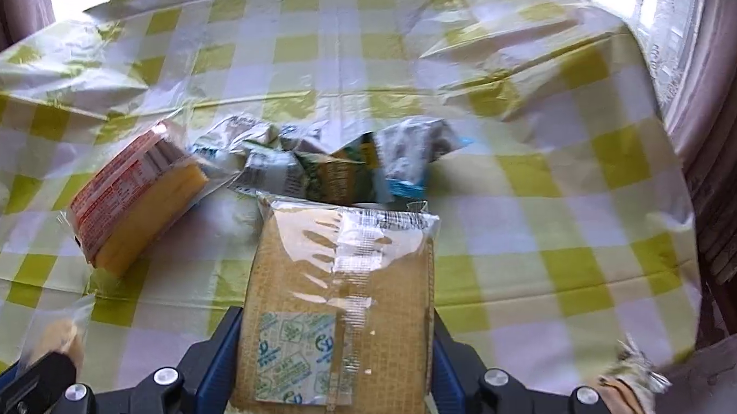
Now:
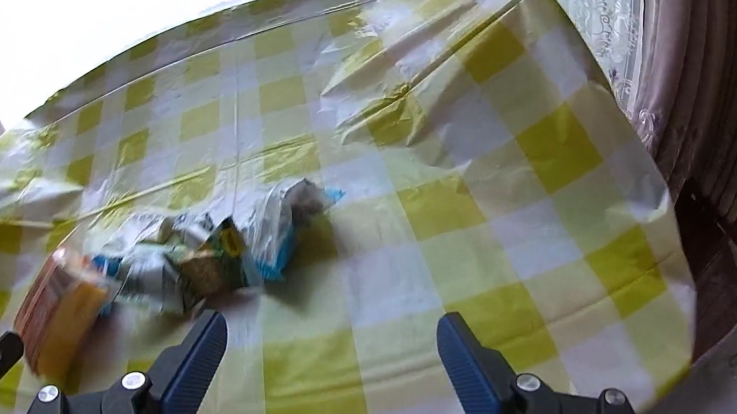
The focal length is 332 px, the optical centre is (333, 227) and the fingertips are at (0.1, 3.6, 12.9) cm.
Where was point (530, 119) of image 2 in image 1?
[604, 129]
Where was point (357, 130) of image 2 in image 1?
[457, 96]
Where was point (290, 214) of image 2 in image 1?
[429, 145]
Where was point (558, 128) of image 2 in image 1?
[623, 142]
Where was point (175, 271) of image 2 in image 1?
[306, 171]
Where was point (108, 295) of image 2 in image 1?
[208, 186]
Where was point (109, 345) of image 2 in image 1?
[191, 243]
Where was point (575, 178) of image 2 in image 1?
[629, 183]
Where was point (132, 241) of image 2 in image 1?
[236, 139]
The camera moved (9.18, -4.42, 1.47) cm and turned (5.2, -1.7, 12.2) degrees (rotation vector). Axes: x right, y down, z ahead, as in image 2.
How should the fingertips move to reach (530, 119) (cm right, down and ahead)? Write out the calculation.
In image 1: (604, 129)
Lens distortion: too large to triangulate
Depth by eye ≈ 22.3 cm
Right of the camera ≈ 15.9 cm
Down from the camera ≈ -8.7 cm
From the fingertips = (right, down, depth) - fingertips = (15.9, -8.7, 22.3) - (0.1, 3.6, 12.9) = (15.8, -12.3, 9.4) cm
Between the fingers? no
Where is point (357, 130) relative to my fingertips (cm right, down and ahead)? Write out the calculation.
In image 1: (457, 96)
Lens distortion: too large to triangulate
Depth by eye ≈ 32.1 cm
Right of the camera ≈ 2.4 cm
Down from the camera ≈ -9.7 cm
From the fingertips = (right, down, depth) - fingertips = (2.4, -9.7, 32.1) - (0.1, 3.6, 12.9) = (2.3, -13.3, 19.2) cm
Between the fingers? no
